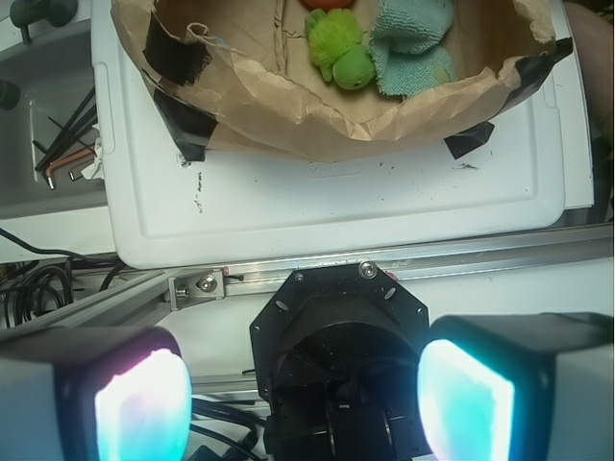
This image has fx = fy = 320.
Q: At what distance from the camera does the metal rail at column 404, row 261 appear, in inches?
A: 10.5 inches
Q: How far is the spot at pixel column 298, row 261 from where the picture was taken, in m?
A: 0.269 meters
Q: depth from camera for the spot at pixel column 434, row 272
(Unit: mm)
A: 264 millimeters
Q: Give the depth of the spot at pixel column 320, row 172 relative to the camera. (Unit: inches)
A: 10.5 inches
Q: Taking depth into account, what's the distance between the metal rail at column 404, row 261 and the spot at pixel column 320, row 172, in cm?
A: 10.3 centimeters
